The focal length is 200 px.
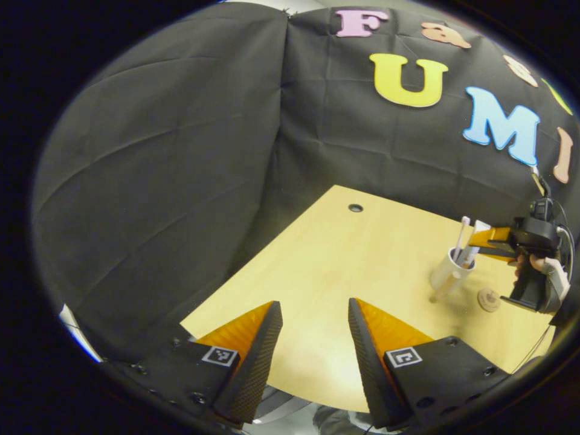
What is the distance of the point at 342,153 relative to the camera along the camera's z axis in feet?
2.718

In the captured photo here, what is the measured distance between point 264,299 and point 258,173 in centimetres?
76.6

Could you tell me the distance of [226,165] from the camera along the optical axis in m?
0.795

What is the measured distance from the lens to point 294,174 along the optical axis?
1025mm

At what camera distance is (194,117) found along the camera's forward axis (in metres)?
0.573

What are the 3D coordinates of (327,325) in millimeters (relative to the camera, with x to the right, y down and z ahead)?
(67, 240, 316)

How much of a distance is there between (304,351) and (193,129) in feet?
2.712

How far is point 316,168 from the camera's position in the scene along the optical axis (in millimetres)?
940

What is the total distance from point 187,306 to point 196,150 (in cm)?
80.3

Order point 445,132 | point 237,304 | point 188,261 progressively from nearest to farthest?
point 237,304 → point 445,132 → point 188,261

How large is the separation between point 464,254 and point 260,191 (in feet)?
3.154

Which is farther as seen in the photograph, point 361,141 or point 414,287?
point 361,141

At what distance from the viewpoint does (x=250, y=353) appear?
7.2 centimetres

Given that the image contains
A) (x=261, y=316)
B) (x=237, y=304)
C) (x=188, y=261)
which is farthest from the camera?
(x=188, y=261)

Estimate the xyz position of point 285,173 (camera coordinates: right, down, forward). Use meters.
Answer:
(-0.029, -0.276, 1.051)

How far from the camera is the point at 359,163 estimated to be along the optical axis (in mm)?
805

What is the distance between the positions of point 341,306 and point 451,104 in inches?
36.04

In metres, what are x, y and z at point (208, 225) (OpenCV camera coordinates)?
(-0.366, 0.039, 0.814)

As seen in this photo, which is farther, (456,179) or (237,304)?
(456,179)

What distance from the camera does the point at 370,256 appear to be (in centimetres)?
48.0

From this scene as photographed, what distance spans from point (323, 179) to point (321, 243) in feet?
1.692

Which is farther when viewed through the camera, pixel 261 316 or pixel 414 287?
pixel 414 287

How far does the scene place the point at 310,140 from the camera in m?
0.889
